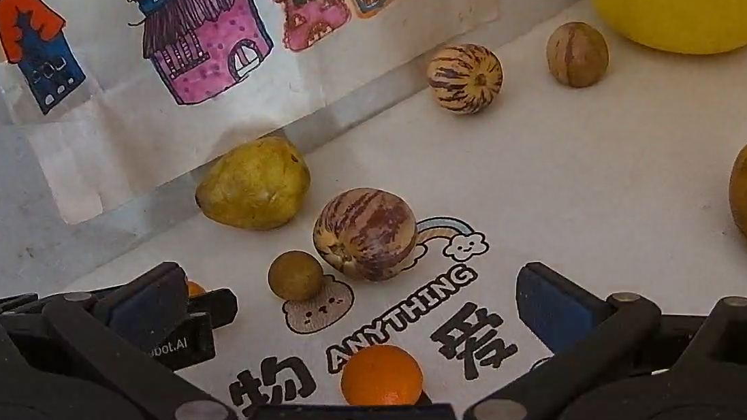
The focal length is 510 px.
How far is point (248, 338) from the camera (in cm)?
25.4
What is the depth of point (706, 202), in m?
0.231
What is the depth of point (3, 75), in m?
0.257
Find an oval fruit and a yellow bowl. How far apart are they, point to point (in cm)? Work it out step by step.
Oval fruit: pixel (366, 229), depth: about 24.0 cm
Yellow bowl: pixel (669, 2), depth: about 29.5 cm
Offset in the image plane: about 25.6 cm
Depth offset = 29.5 - 24.0 = 5.5 cm
Total distance = sqrt(offset in the image plane^2 + depth offset^2) = sqrt(25.6^2 + 5.5^2) = 26.2 cm
